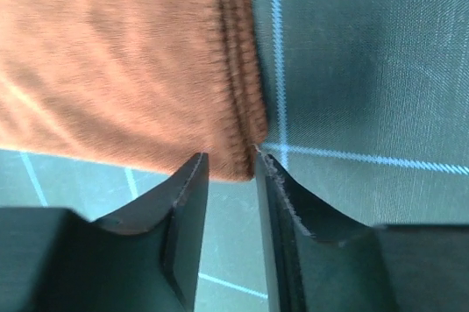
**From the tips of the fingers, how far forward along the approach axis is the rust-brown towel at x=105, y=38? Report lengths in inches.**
approximately 1.9 inches

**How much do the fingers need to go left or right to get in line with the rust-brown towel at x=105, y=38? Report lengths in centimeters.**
left by 5.8 centimeters

